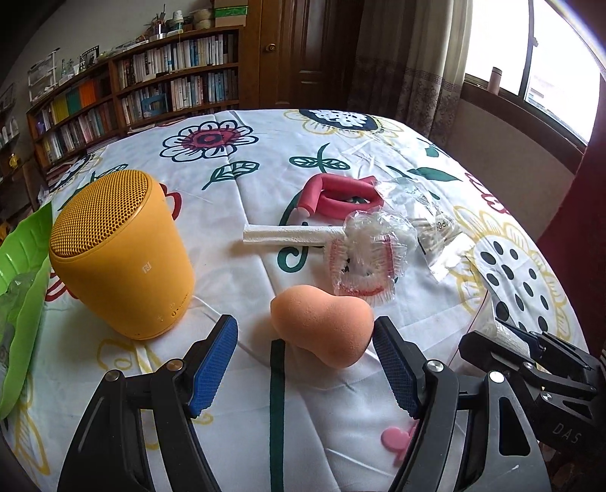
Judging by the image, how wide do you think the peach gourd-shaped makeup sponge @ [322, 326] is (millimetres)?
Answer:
31 millimetres
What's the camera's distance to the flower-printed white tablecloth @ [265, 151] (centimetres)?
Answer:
26.7 centimetres
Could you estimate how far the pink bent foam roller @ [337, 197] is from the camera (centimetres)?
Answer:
19.9 centimetres
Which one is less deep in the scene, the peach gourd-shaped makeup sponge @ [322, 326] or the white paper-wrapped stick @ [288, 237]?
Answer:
the peach gourd-shaped makeup sponge
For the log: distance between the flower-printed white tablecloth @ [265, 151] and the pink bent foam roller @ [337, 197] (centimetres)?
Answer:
12.9 centimetres
